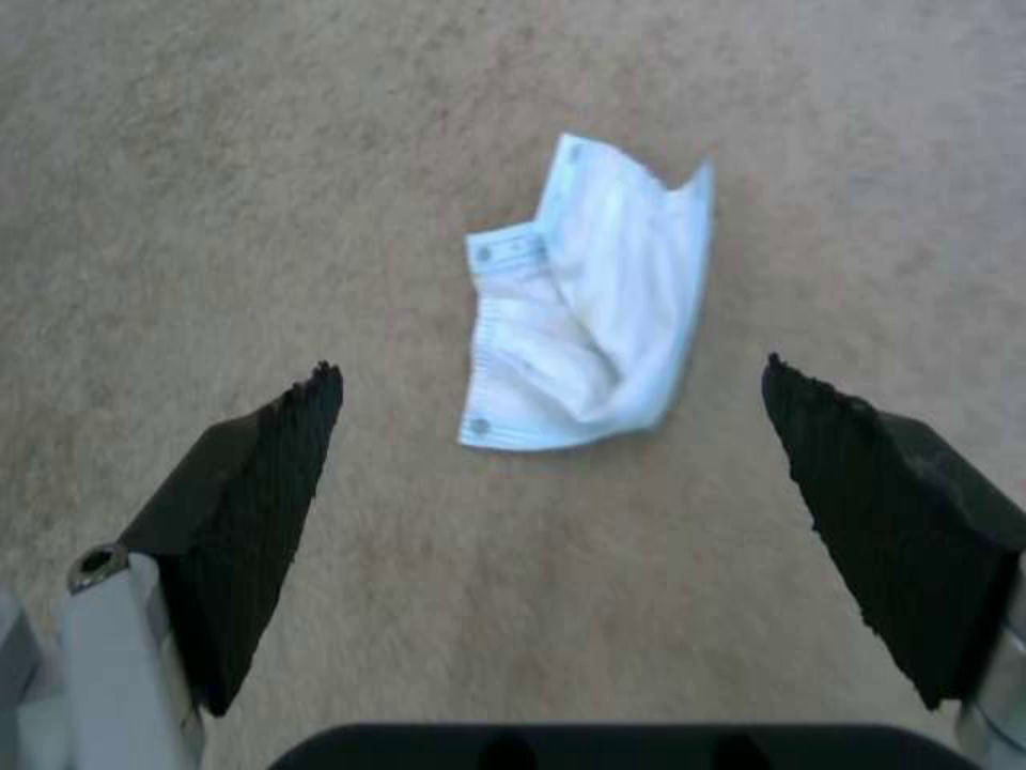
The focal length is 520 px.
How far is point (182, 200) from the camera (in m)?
0.288
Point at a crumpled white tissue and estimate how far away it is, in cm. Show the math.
Position in the image: (589, 310)
Edge pixels: (474, 286), (699, 310)
Size in pixels = √((699 − 474)² + (310 − 286)²) = 226 px
Physical size ≈ 9.8 cm
Depth = focal length × physical size / size in pixels = 520 × 9.8 / 226 = 22.5 cm
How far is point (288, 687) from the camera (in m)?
0.199
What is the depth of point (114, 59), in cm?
33.4
